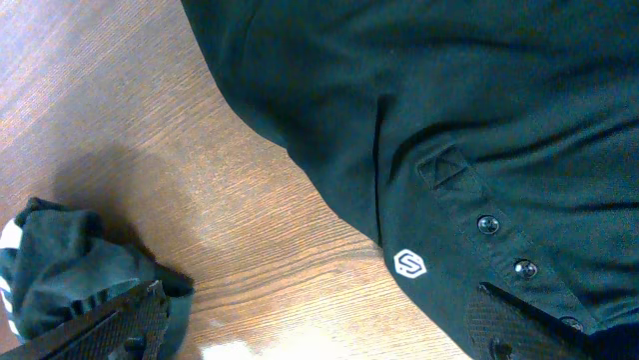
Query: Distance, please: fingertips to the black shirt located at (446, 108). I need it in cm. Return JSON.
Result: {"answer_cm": 15.7}
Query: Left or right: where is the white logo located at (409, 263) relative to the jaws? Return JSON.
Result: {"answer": "right"}
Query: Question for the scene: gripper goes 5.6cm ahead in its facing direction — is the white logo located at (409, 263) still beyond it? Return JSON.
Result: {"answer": true}
